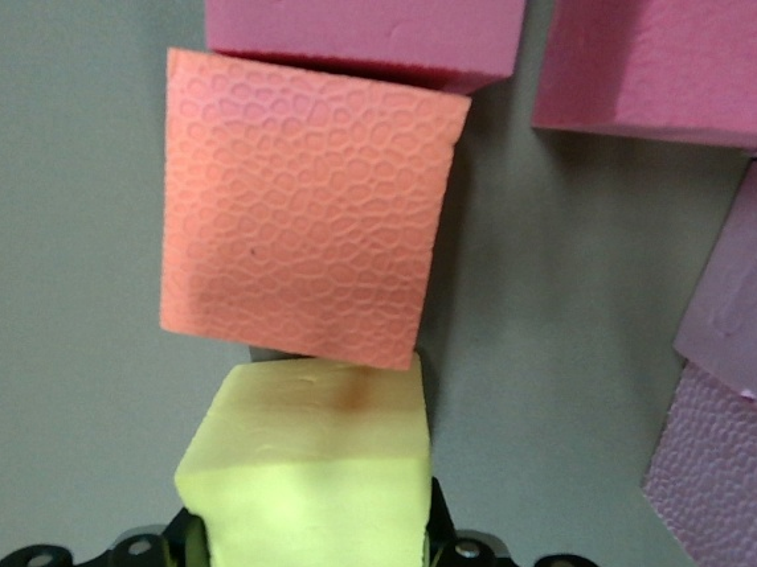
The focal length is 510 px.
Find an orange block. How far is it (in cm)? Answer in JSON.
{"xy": [303, 218], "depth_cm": 10.7}
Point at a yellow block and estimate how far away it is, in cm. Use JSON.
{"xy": [312, 502], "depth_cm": 12.5}
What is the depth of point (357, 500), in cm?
12.3
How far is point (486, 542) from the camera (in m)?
0.122
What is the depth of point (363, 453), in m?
0.122
